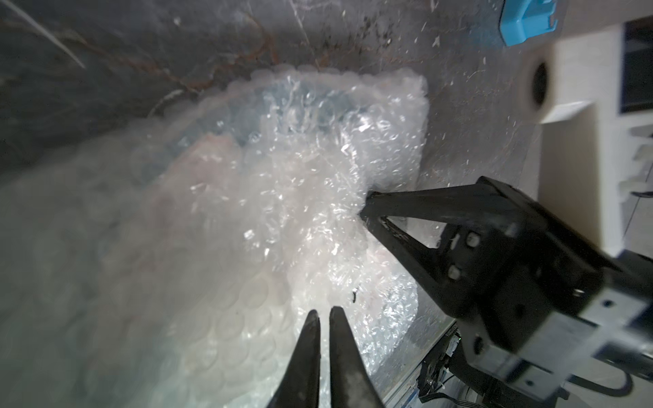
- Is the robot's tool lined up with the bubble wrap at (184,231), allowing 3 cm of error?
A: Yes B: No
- B
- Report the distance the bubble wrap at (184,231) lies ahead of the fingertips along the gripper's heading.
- 1.2 cm
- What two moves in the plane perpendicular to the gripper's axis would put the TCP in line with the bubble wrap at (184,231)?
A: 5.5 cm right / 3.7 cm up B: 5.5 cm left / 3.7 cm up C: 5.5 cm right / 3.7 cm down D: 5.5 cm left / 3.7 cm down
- B
